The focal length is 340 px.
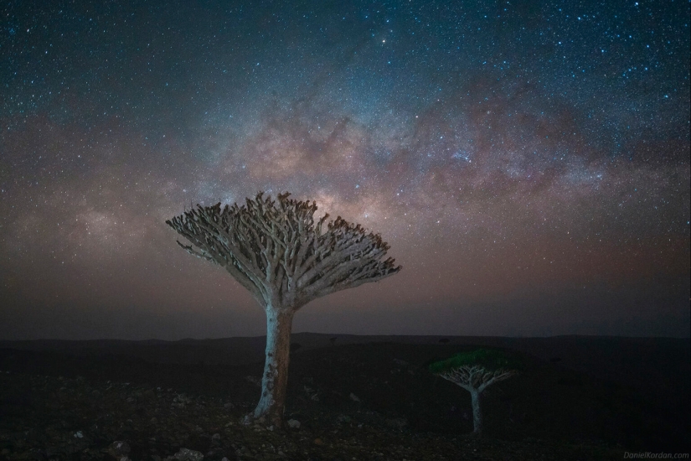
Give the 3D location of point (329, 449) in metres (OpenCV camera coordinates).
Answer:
(-0.36, 4.91, 7.65)

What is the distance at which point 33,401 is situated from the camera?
966 cm

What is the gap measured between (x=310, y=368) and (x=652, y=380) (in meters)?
45.4

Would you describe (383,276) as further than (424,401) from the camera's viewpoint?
No

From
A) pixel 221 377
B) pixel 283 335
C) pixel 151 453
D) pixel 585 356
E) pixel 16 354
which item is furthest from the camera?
pixel 585 356

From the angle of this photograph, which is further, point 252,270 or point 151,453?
point 252,270

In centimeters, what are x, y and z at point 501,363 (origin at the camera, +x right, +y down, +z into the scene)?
(627, 534, 1373)

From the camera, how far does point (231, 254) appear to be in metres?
10.1

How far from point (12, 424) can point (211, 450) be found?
14.6 ft

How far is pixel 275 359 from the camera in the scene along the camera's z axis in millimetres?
9445

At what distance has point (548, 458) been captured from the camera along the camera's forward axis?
9.16 m

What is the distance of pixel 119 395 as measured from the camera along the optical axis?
1069 centimetres

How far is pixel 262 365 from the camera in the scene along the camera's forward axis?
21641 mm

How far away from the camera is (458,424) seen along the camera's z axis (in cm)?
1692

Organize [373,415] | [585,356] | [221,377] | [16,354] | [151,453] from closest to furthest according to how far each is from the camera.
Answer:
[151,453] < [373,415] < [221,377] < [16,354] < [585,356]

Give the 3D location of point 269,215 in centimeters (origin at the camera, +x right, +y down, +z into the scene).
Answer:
(-214, -41, 959)

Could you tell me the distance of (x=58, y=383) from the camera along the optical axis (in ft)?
40.0

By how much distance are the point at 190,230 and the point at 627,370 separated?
55.6m

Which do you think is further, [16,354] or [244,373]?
[16,354]

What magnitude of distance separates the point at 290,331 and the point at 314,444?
2.95 metres

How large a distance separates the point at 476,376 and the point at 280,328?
943 centimetres

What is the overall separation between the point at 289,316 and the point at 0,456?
6.01 m

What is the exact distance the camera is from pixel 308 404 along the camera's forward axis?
1459 cm
